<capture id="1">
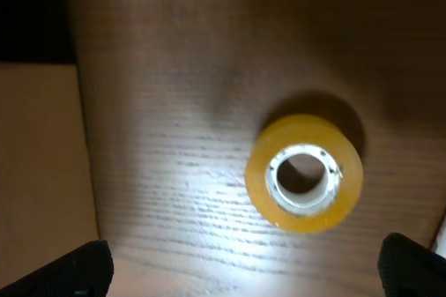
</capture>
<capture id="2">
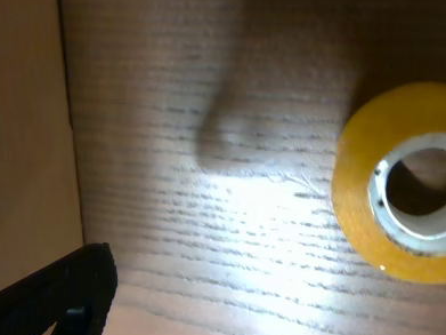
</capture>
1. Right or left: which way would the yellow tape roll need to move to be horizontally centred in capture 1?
left
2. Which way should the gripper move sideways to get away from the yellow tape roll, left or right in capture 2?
left
